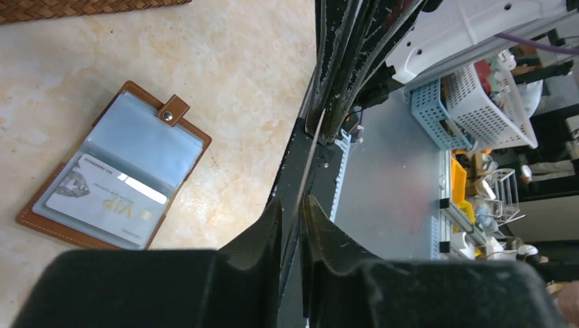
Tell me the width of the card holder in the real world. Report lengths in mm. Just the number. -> 101
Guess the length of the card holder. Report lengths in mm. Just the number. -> 168
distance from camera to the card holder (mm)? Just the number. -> 265
